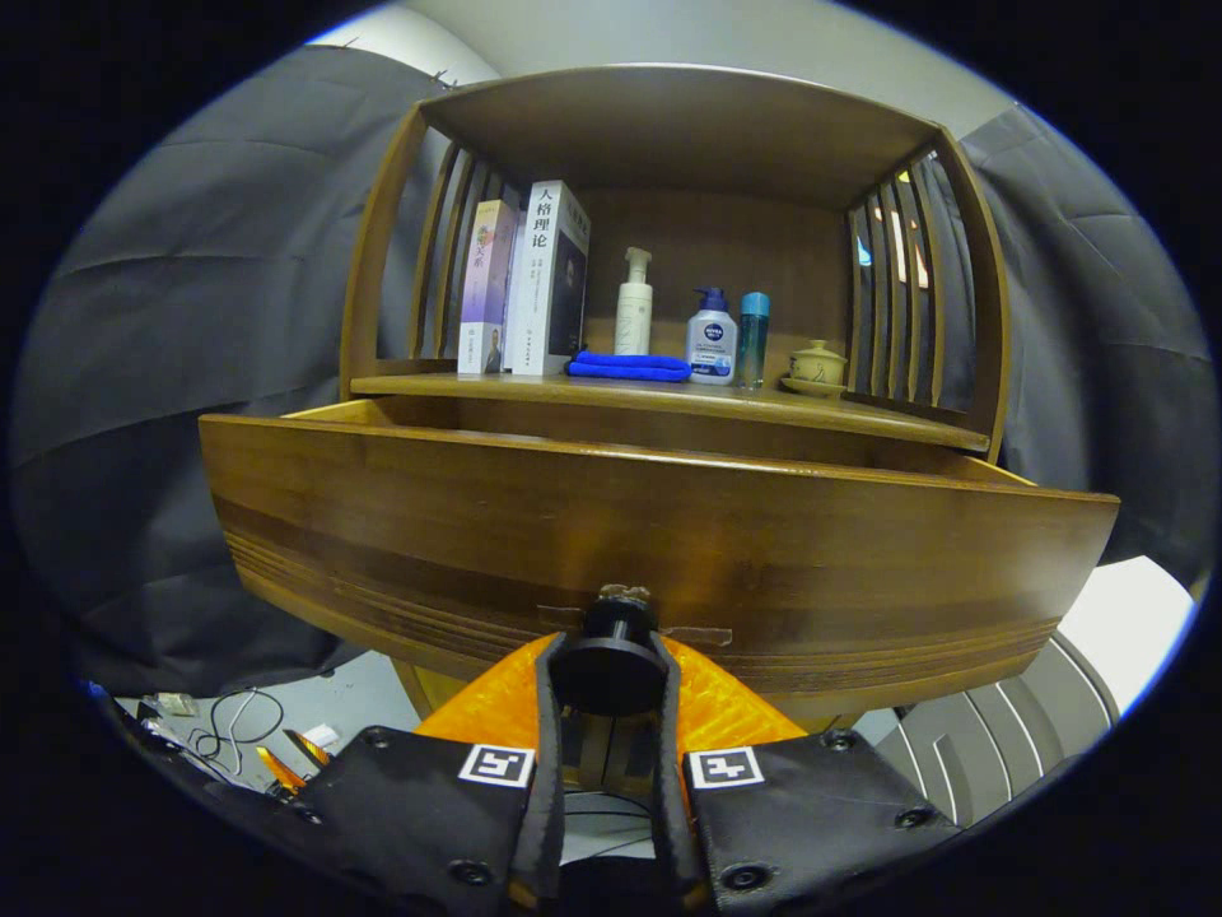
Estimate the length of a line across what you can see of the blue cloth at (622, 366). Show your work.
True span ≈ 12.7 cm
Edges: (569, 363), (690, 370)
Apparent span = √((690 - 569)² + (370 - 363)²) = 121 px
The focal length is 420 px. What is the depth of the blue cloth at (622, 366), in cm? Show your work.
Depth = focal length · true span / apparent span = 420 · 12.7 / 121 = 44.1 cm
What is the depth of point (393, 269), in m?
0.694
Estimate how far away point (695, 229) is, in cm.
50.7
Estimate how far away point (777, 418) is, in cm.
24.5
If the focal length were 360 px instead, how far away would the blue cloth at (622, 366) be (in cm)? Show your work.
Depth = focal length · true span / apparent span = 360 · 12.7 / 121 = 37.8 cm
